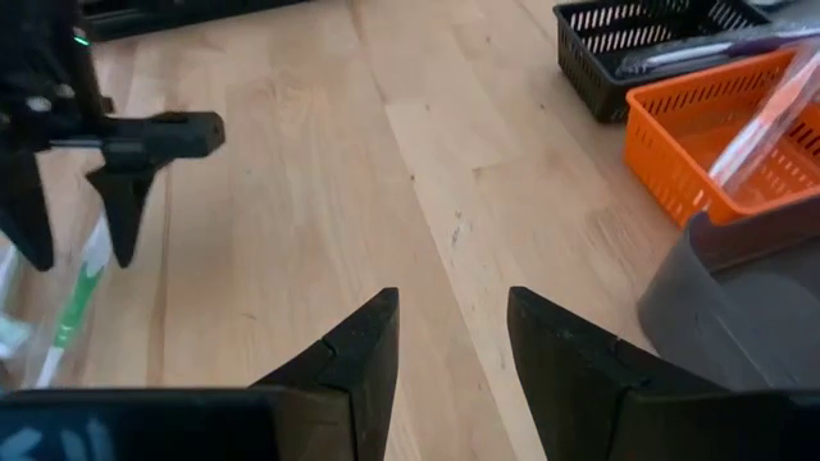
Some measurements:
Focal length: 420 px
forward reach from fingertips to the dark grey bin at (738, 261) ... 14.8 cm
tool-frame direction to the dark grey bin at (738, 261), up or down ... Down
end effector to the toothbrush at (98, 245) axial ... 18.6 cm
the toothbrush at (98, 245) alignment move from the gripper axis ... 24.5 cm to the left, 6.1 cm down
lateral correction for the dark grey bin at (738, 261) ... Right
